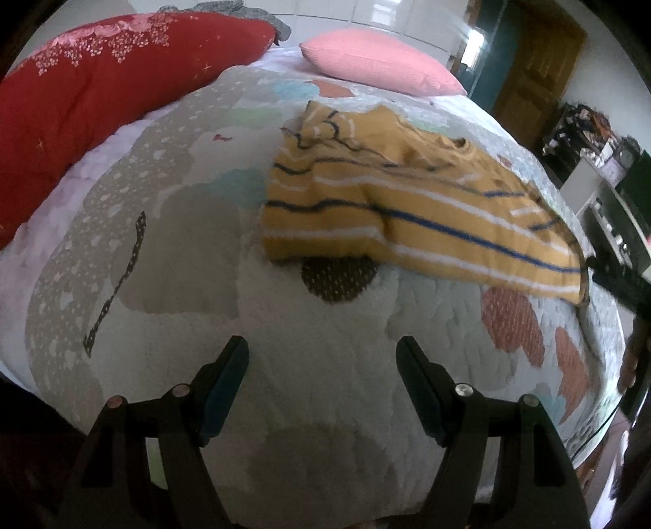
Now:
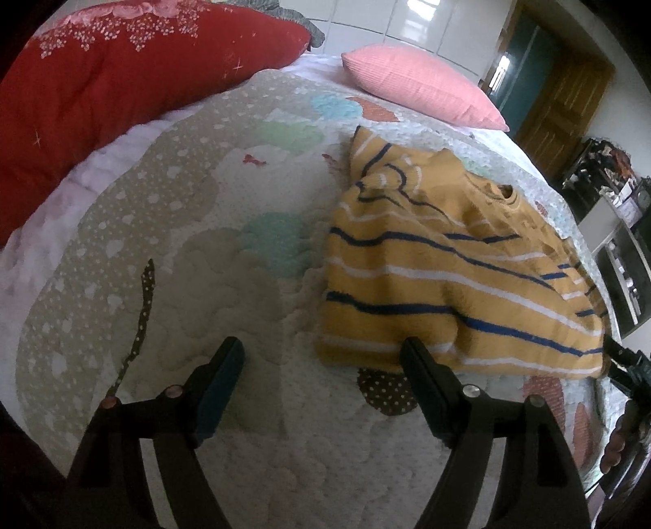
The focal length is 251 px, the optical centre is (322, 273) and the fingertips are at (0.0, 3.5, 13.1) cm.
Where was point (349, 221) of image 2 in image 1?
[290, 161]
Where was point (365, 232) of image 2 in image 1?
[302, 166]
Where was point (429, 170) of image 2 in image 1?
[362, 121]
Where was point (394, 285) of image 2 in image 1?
[319, 190]
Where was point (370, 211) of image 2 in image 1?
[307, 153]
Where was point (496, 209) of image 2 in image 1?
[441, 152]
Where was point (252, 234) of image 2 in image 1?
[220, 184]
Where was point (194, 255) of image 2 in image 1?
[175, 203]
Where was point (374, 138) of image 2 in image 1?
[322, 107]
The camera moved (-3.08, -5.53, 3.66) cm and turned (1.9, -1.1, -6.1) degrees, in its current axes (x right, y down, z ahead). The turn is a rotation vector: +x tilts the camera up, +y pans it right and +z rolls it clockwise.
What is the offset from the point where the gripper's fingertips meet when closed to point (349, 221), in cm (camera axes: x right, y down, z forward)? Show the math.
In image 1: (290, 161)
Lens distortion: too large to triangulate
Depth by eye ≈ 15.0 cm
Right of the camera = (x − centre x) × depth / focal length = (349 − 322) × 15.0 / 251 = 1.6 cm
Down from the camera = (y − centre y) × depth / focal length = (221 − 273) × 15.0 / 251 = -3.1 cm
From the fingertips = (right, down, depth) − fingertips = (1.6, -3.1, 15.0) − (0.0, 3.5, 13.1) = (1.6, -6.6, 1.9) cm
If I closed now, would that point be between the fingertips? no
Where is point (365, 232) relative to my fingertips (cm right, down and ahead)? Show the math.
In image 1: (302, 166)
Lens distortion: too large to triangulate
Depth by eye ≈ 14.6 cm
Right of the camera = (x − centre x) × depth / focal length = (365 − 322) × 14.6 / 251 = 2.5 cm
Down from the camera = (y − centre y) × depth / focal length = (232 − 273) × 14.6 / 251 = -2.4 cm
From the fingertips = (right, down, depth) − fingertips = (2.5, -2.4, 14.6) − (0.0, 3.5, 13.1) = (2.5, -5.9, 1.5) cm
If I closed now, would that point be between the fingertips? no
